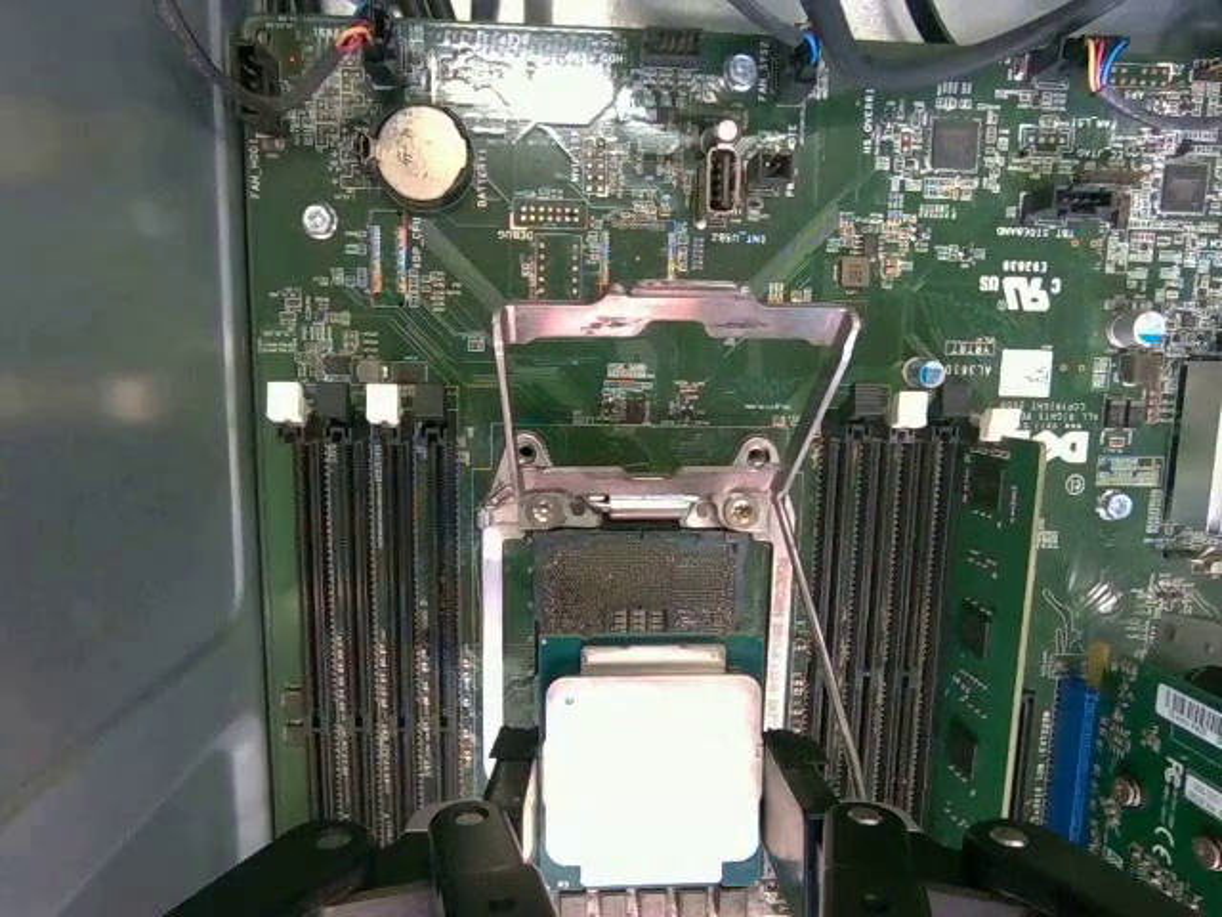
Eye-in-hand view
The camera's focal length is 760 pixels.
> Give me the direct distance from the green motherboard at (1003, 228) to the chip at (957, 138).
~2.4 centimeters
